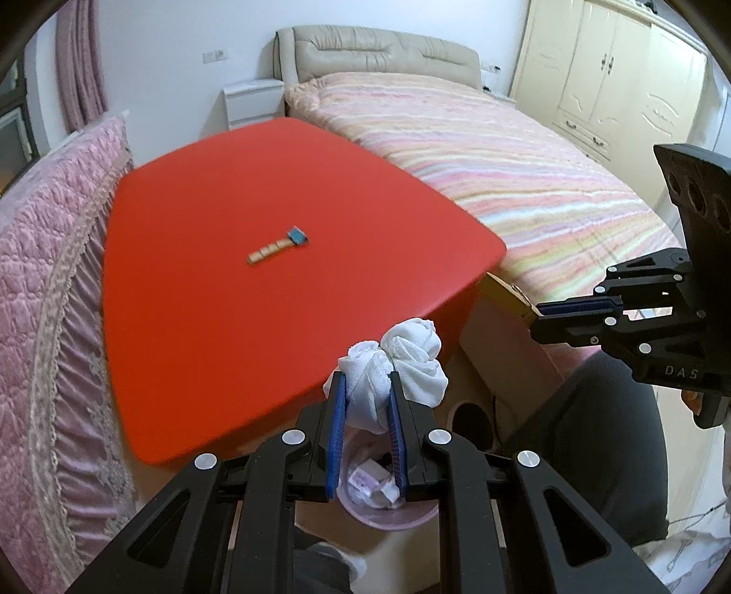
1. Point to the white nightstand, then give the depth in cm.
(252, 100), 127 cm
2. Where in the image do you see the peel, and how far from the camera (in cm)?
I can't spot any peel.
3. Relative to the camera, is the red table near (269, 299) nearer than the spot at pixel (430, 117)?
Yes
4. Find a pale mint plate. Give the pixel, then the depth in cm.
I don't see a pale mint plate.
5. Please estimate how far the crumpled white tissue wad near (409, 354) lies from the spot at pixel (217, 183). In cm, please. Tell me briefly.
Somewhere around 47 cm.
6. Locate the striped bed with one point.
(504, 160)
